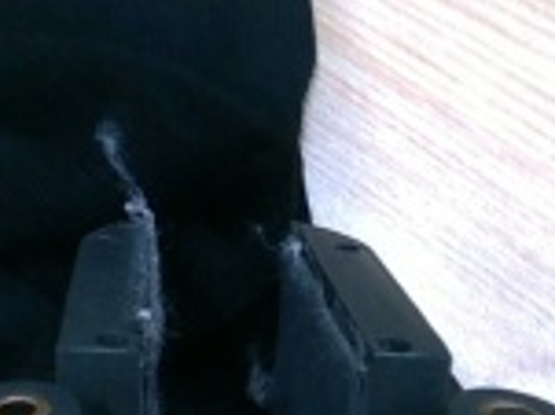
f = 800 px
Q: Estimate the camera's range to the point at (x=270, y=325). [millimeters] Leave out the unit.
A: 99
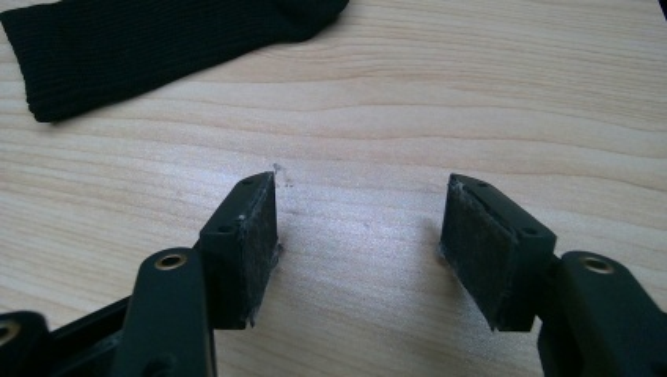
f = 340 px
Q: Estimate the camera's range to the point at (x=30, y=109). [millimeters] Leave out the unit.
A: 124
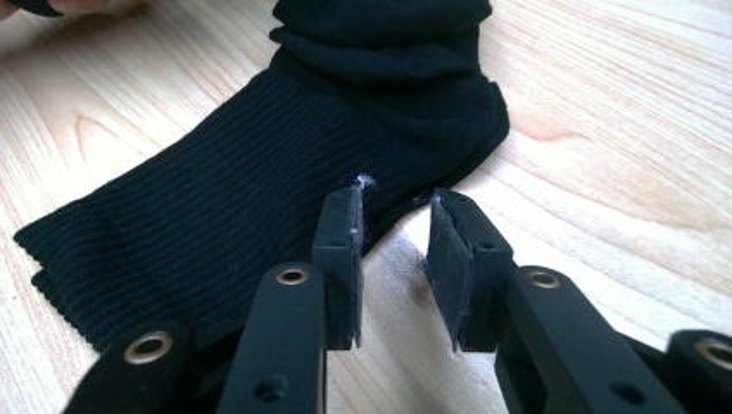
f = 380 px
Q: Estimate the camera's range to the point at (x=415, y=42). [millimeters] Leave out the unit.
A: 134
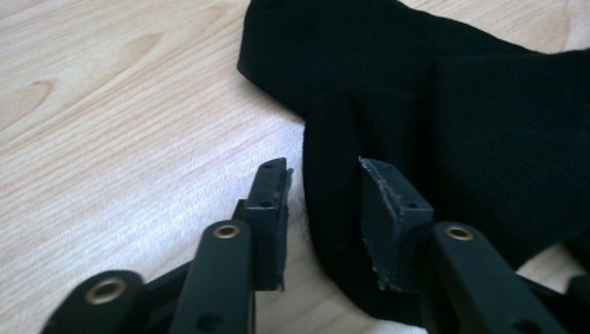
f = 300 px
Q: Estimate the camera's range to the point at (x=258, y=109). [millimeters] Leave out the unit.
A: 128
